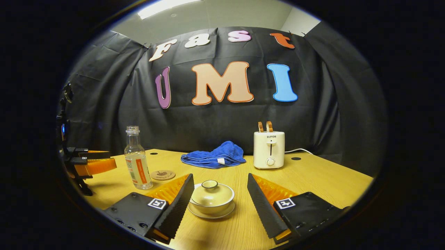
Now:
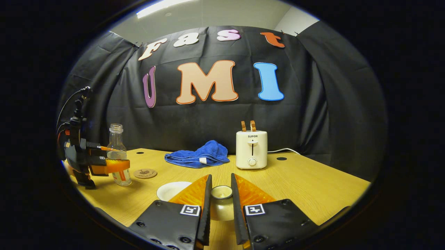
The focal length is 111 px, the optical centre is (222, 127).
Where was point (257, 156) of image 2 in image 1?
[275, 156]
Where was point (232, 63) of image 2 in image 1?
[246, 64]
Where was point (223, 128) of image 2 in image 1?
[238, 129]
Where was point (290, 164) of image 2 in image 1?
[305, 163]
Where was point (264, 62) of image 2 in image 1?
[277, 63]
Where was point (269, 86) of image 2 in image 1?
[283, 88]
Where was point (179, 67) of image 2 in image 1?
[193, 68]
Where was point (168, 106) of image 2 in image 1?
[183, 107]
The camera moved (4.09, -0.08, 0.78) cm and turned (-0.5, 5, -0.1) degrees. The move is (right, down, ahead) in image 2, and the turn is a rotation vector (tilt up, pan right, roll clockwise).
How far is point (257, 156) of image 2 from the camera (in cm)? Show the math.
Match in image 1: (275, 156)
Lens distortion: too large to triangulate
Estimated depth ≈ 42.2 cm
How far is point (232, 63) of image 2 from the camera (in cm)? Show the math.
Match in image 1: (246, 64)
Lens distortion: too large to triangulate
Estimated depth ≈ 63.6 cm
